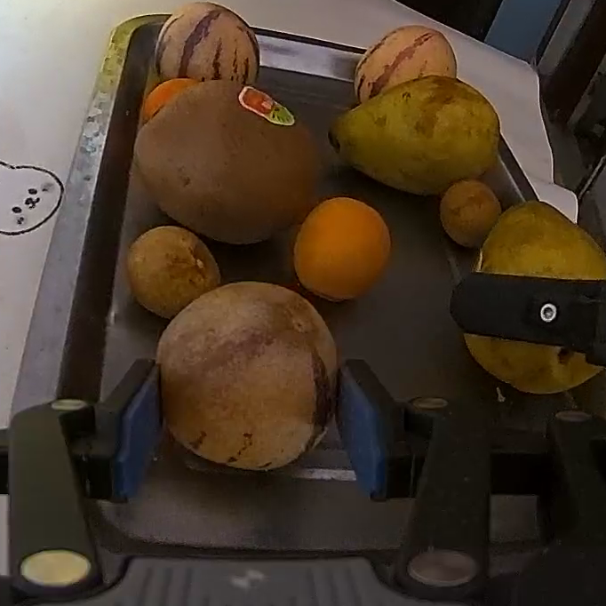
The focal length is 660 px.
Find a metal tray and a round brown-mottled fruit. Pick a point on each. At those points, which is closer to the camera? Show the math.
Metal tray: at (91, 329), depth ≈ 18.4 cm
Round brown-mottled fruit: at (250, 353), depth ≈ 13.8 cm
Compare the depths: 13.8 < 18.4
Closer to the camera: round brown-mottled fruit
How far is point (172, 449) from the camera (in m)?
0.17
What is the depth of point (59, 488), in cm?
7.6
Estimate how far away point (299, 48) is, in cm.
35.7
